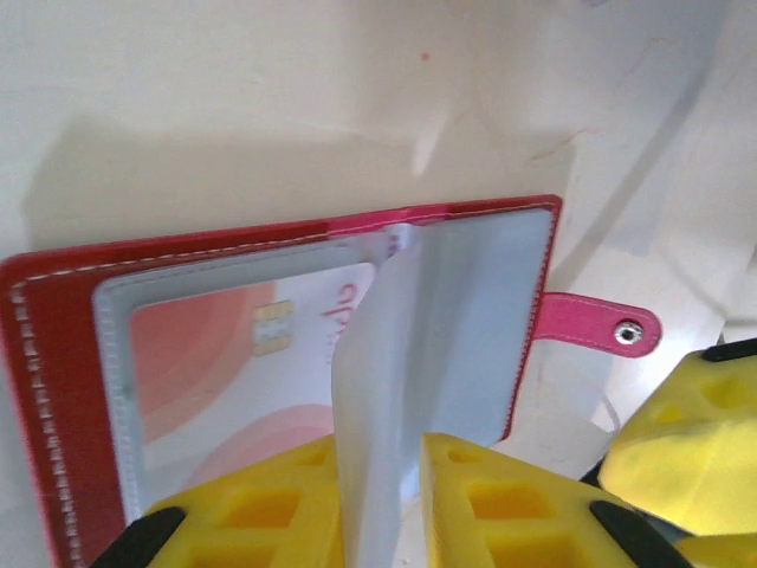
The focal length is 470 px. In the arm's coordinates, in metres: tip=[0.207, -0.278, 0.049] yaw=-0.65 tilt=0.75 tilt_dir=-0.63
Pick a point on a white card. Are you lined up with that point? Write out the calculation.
White card: pixel (224, 355)
Going straight down, the gripper lands at: (314, 399)
Error right in the image ~ -0.019 m
Error up in the image ~ 0.020 m
Image right, in the arm's axes = (cos(yaw), sin(yaw)) = (cos(-0.65), sin(-0.65)) = (0.796, -0.605)
Image up, in the arm's axes = (-sin(yaw), cos(yaw)) = (0.605, 0.796)
Move = error right * image right + error up * image up = -0.019 * (0.796, -0.605) + 0.020 * (0.605, 0.796) = (-0.003, 0.027) m
New position = tip + move = (0.207, -0.278) + (-0.003, 0.027) = (0.204, -0.251) m
Length of the move = sqrt((-0.003)**2 + 0.027**2) = 0.027 m
Lined up (within 0.02 m)? 0.027 >= 0.02, so no
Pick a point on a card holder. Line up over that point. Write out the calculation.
Card holder: pixel (49, 355)
Going straight down, the gripper lands at: (314, 399)
Error right in the image ~ -0.045 m
Error up in the image ~ 0.031 m
Image right, in the arm's axes = (cos(yaw), sin(yaw)) = (cos(-0.65), sin(-0.65)) = (0.796, -0.605)
Image up, in the arm's axes = (-sin(yaw), cos(yaw)) = (0.605, 0.796)
Move = error right * image right + error up * image up = -0.045 * (0.796, -0.605) + 0.031 * (0.605, 0.796) = (-0.017, 0.052) m
New position = tip + move = (0.207, -0.278) + (-0.017, 0.052) = (0.190, -0.226) m
Length of the move = sqrt((-0.017)**2 + 0.052**2) = 0.055 m
Lined up before moving (within 0.02 m)? 0.055 >= 0.02, so no
